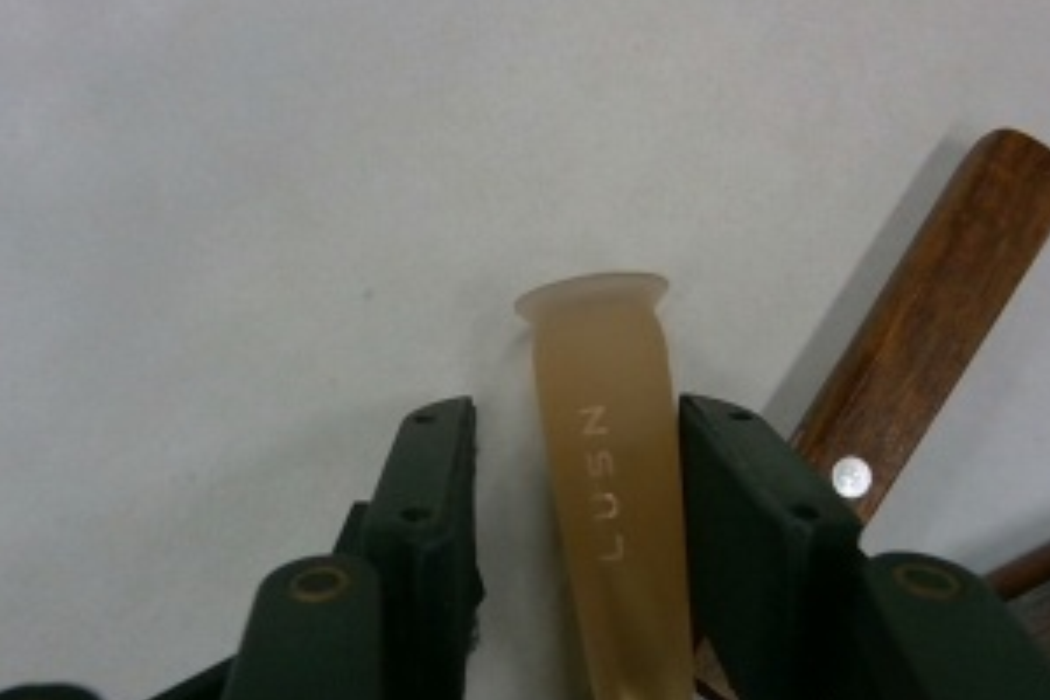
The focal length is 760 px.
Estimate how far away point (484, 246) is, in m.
0.11
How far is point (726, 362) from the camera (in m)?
0.12
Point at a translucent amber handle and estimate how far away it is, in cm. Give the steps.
Location: (603, 383)
Endpoints: (568, 558), (683, 547)
Span in the image = √((683 − 568)² + (558 − 547)²) = 116 px
True span ≈ 1.4 cm
Depth = focal length × true span ÷ span in the image = 760 × 1.4 ÷ 116 = 9.2 cm
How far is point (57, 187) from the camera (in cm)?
10.6
